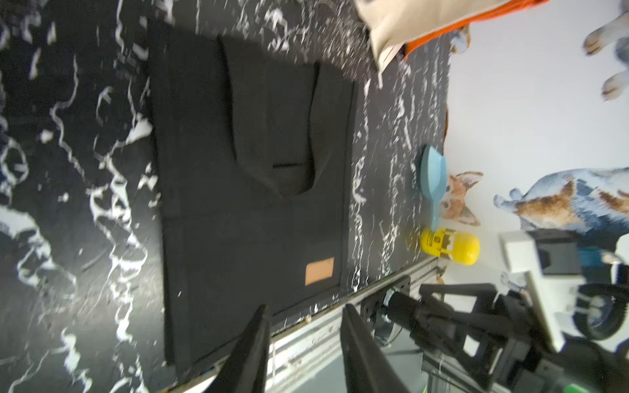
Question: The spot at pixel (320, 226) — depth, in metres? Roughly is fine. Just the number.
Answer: 0.34

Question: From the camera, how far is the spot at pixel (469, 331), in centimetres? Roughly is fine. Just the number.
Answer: 20

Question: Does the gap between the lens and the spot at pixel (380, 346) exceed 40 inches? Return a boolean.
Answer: False

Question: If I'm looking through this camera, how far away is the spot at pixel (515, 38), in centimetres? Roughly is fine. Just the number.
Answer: 56

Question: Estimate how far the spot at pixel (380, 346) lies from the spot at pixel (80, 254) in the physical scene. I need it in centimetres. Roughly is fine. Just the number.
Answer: 56

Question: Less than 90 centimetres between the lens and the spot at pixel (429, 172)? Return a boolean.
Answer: True

